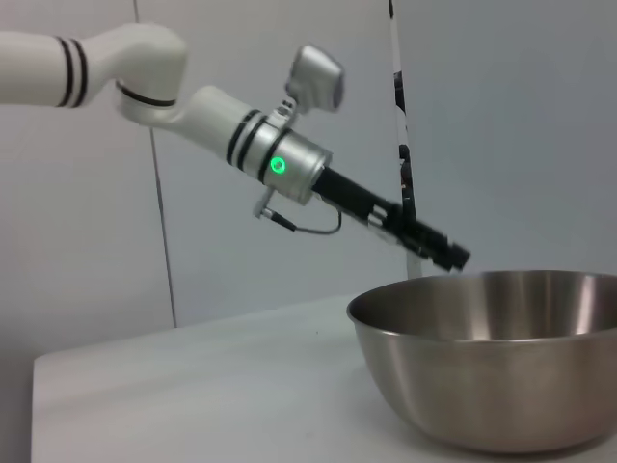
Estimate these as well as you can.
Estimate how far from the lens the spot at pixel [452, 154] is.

93.8 cm

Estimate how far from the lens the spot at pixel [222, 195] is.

88.2 cm

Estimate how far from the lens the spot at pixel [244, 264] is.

90.6 cm

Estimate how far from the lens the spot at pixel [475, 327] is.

55.9 cm

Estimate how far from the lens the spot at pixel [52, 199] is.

78.9 cm

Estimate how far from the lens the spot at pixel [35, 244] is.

78.5 cm

